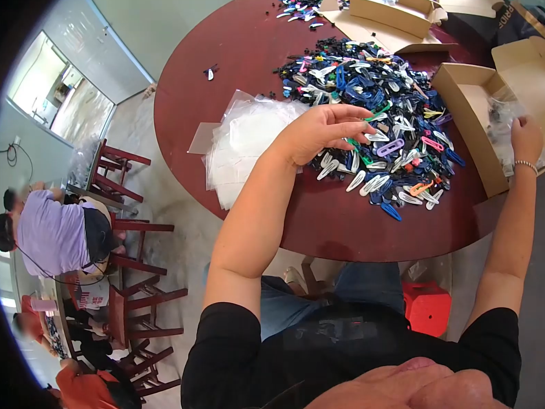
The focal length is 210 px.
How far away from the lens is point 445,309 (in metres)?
0.673

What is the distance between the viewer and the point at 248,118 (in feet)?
1.348

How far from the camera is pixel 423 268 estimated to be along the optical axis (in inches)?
37.86

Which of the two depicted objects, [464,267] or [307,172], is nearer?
[307,172]

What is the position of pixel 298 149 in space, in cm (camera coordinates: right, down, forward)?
(3.3, -7.2, 27.0)

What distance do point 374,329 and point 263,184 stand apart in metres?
0.256

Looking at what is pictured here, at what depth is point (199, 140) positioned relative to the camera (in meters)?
0.438

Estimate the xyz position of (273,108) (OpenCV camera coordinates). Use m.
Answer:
(-0.005, -0.196, 0.404)

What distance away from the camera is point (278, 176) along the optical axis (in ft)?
0.957

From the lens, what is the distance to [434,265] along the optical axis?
0.948 m

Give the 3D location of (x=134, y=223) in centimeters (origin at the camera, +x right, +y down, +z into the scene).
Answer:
(-94.7, 12.2, 121.1)

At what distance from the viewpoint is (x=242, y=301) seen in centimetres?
28.6

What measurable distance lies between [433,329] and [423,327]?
0.065 m

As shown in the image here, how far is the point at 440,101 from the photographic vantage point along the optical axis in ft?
1.084

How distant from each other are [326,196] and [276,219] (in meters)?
0.105

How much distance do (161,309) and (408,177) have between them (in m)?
1.577

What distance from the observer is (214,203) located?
39.0cm

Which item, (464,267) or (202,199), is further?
(464,267)

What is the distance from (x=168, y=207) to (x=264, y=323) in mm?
1230

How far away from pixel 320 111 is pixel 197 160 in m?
0.279
